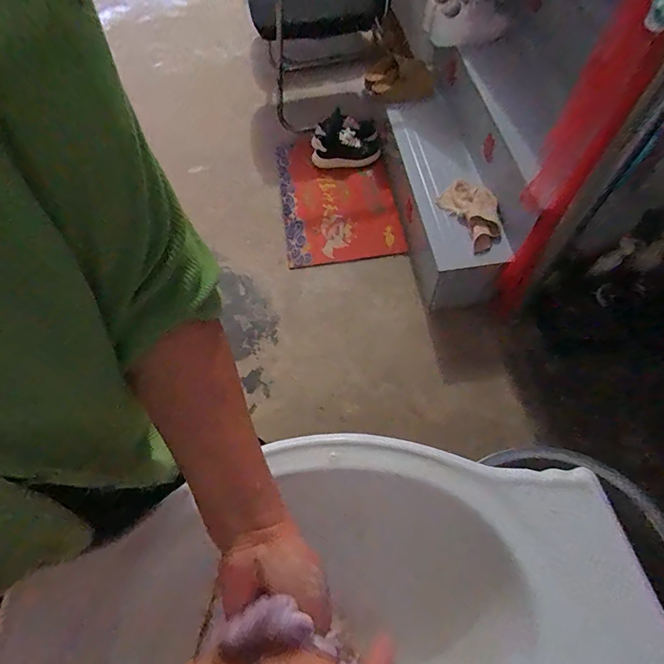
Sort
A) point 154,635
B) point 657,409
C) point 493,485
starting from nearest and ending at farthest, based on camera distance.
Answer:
1. point 154,635
2. point 493,485
3. point 657,409

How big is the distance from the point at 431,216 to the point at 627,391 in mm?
727

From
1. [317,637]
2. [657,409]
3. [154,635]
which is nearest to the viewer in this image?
[317,637]

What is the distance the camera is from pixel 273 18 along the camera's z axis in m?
1.416

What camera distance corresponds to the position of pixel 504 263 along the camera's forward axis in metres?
1.182

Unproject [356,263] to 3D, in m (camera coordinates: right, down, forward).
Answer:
(0.088, -0.244, 1.482)

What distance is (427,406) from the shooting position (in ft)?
4.032

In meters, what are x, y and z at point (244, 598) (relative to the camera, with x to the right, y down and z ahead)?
(-0.064, 0.194, 0.302)

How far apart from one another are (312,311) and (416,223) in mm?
454

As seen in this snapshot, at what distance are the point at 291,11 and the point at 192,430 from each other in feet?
6.391

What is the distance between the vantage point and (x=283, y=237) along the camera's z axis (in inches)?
60.73

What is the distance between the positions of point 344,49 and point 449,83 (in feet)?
1.781

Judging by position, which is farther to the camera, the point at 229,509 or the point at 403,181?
the point at 403,181

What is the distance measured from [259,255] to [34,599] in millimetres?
1262

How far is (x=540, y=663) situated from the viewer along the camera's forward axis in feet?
1.199

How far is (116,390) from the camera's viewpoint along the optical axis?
0.313 metres

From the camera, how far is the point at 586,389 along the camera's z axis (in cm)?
110.0

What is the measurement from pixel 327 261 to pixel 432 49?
0.783 m

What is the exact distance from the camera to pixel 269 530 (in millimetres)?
323

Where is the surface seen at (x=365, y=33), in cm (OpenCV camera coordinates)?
(12.7, -113.2, 157.0)

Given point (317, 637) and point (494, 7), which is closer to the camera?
point (317, 637)

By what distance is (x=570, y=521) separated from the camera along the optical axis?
39.4 cm

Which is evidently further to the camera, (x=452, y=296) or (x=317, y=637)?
(x=452, y=296)
